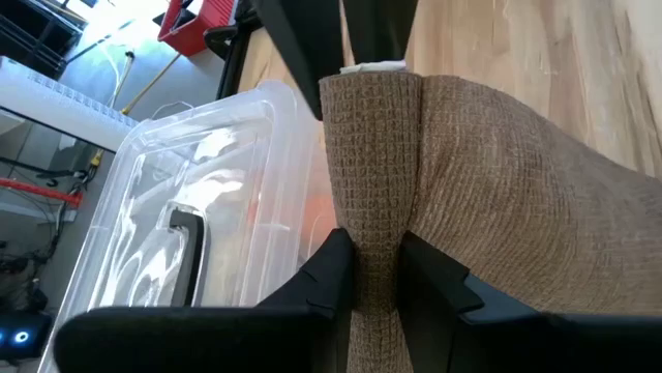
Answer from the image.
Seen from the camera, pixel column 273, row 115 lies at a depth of 19.1 centimetres.
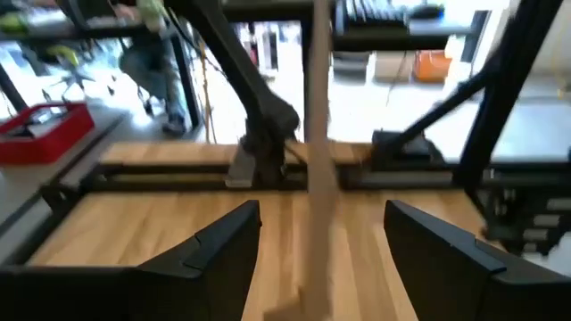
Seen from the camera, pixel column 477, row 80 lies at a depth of 41.3 centimetres.
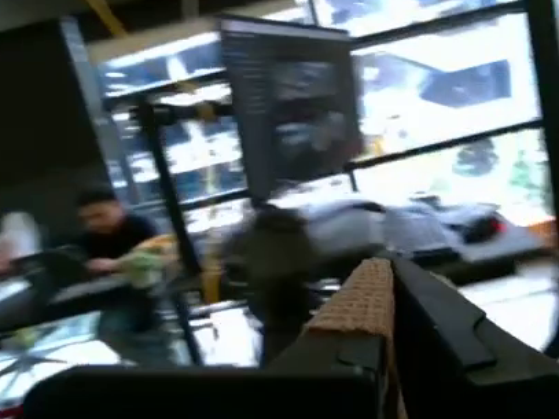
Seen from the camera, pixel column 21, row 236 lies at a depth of 301.5 centimetres.
